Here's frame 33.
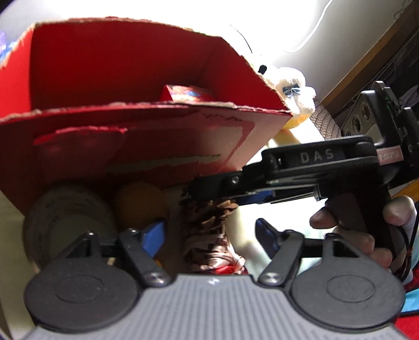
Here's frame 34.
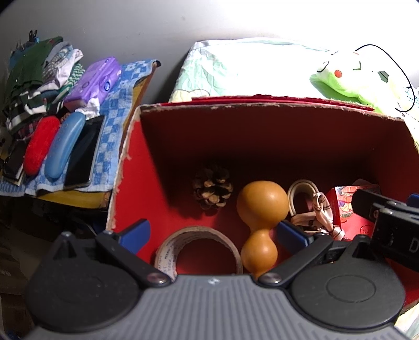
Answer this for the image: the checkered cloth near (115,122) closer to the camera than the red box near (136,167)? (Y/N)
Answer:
N.
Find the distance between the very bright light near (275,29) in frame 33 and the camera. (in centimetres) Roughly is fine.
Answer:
69 centimetres.
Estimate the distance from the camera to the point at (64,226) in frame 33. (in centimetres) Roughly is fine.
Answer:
15 centimetres.
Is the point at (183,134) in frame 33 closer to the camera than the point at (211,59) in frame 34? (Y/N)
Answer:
Y.
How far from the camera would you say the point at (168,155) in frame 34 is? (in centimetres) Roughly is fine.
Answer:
23 centimetres.
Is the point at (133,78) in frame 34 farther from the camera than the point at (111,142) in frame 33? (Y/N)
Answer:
Y.
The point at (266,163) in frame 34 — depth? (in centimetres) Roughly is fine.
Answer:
24 centimetres.
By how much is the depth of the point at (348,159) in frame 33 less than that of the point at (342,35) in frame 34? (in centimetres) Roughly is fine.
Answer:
28 centimetres.
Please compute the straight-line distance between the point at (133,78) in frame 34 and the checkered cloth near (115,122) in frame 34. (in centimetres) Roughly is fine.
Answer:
15 centimetres.
